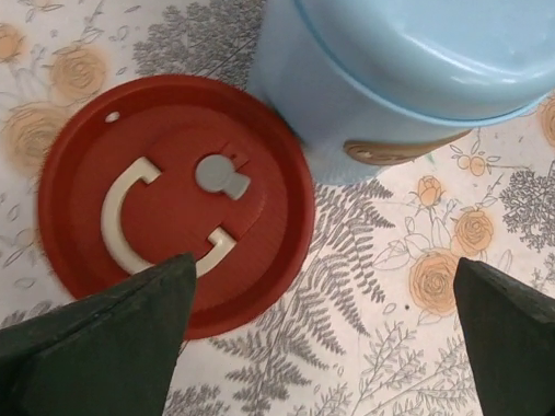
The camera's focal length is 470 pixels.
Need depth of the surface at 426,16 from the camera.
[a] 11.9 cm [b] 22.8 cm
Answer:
[a]
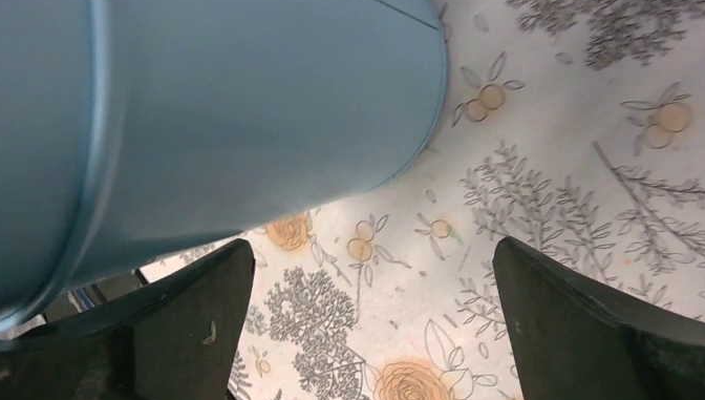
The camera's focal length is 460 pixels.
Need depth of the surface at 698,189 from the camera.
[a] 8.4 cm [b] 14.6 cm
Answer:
[b]
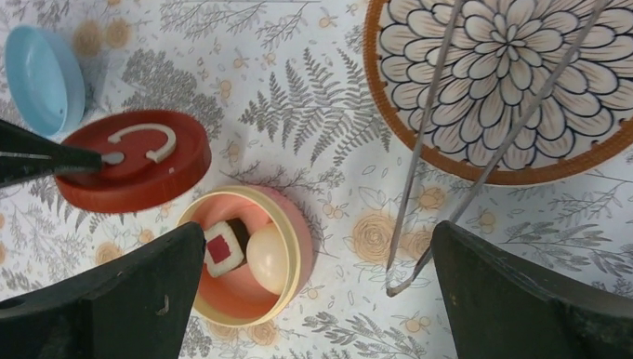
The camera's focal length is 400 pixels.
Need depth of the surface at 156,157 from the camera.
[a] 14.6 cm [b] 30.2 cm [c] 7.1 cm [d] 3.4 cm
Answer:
[b]
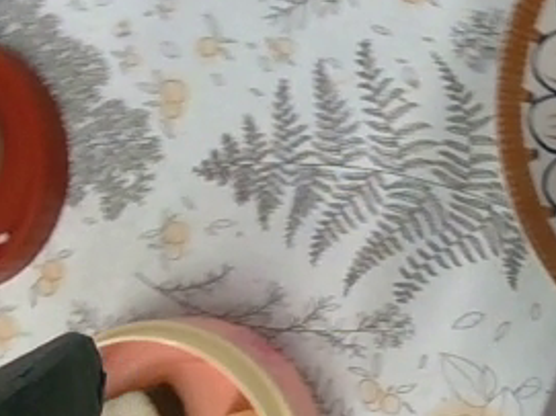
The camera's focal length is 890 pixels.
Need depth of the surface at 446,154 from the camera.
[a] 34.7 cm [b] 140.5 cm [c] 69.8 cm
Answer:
[a]
